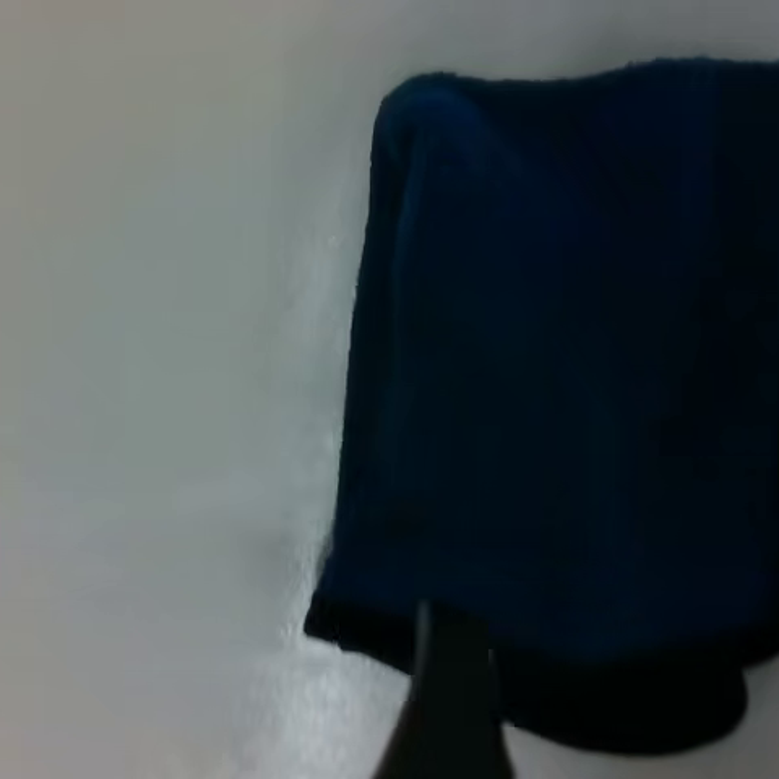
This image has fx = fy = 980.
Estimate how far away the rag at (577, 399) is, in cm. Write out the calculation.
Actual size ≈ 13.7 cm
Opposite edges: (577, 80), (577, 747)
Size in the image = 747 - 80 = 667 px
Depth = focal length × actual size / size in the image = 980 × 13.7 / 667 = 20.1 cm
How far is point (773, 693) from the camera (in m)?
0.226
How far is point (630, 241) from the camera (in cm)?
19.7
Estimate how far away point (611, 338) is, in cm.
19.9
